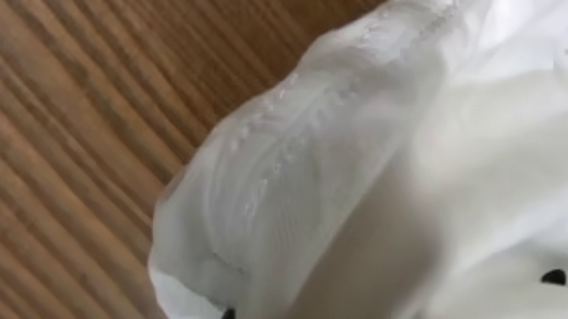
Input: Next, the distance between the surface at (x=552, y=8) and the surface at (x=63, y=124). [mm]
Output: 124
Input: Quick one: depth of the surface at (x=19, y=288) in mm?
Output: 160
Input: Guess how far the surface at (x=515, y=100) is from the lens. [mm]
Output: 153
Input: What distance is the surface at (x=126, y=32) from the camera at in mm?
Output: 140
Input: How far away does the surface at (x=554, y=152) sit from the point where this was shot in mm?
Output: 157
